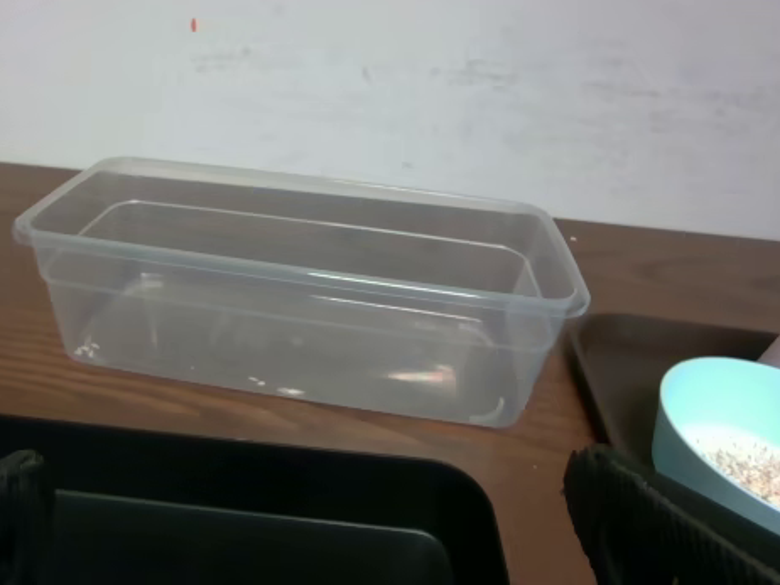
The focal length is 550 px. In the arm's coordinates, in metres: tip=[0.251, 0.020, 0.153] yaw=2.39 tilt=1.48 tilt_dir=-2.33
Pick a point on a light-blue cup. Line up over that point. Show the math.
Light-blue cup: at (740, 393)
Where the gripper would land: below the image
Error right in the image ≈ 0.260 m
Error up in the image ≈ 0.171 m
Image right, in the arm's axes = (cos(yaw), sin(yaw)) = (cos(2.39), sin(2.39)) = (-0.731, 0.683)
Image up, in the arm's axes = (-sin(yaw), cos(yaw)) = (-0.683, -0.731)
Move = error right × image right + error up × image up = 0.260 × (-0.731, 0.683) + 0.171 × (-0.683, -0.731) = (-0.307, 0.053) m
New position = tip + move = (0.251, 0.020) + (-0.307, 0.053) = (-0.056, 0.073) m
Distance to move = √((-0.307)² + 0.053²) = 0.312 m
Lined up already (within 0.02 m)? 0.312 ≥ 0.02, so no
